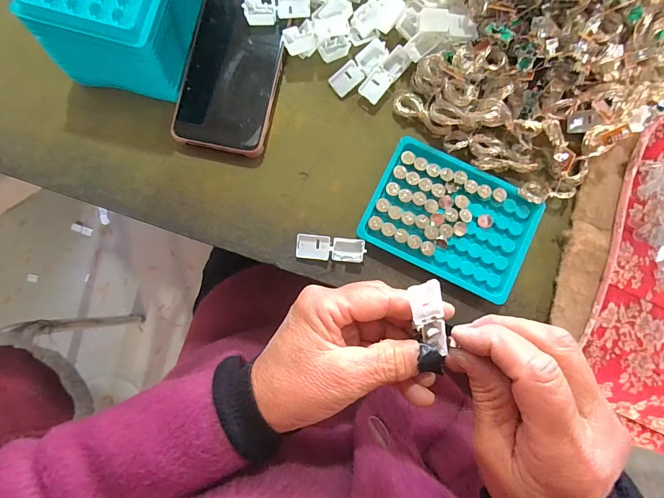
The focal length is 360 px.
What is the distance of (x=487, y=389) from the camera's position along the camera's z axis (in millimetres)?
199

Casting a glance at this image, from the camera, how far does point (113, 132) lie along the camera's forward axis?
0.31m

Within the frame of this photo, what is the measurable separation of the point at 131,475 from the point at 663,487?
134.6 cm

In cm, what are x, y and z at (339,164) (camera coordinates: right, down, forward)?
(0.7, -7.3, 30.8)

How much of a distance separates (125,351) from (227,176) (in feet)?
2.82

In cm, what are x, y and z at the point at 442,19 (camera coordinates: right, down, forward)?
(9.1, -18.9, 29.3)

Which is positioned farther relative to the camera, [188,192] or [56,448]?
[188,192]

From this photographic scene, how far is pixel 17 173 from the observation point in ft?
0.98

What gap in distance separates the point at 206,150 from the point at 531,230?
278mm

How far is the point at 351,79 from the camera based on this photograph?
31.2cm

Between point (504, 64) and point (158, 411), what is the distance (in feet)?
1.18

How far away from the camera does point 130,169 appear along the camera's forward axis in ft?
1.00

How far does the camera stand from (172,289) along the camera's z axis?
3.235 feet

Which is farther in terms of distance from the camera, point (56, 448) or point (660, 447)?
point (660, 447)

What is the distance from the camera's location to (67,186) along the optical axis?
295mm

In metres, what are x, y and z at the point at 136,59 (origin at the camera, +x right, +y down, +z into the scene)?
(-0.139, -0.135, 0.253)

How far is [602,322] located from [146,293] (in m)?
0.99

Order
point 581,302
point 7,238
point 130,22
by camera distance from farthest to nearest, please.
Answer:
point 7,238 → point 581,302 → point 130,22

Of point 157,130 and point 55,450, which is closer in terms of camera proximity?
point 55,450

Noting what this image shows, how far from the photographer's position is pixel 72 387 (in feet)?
1.70

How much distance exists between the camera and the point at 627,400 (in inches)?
11.31

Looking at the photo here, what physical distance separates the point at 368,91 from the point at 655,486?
4.293ft

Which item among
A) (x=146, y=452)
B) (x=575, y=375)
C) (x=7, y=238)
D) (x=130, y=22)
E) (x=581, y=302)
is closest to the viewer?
(x=575, y=375)
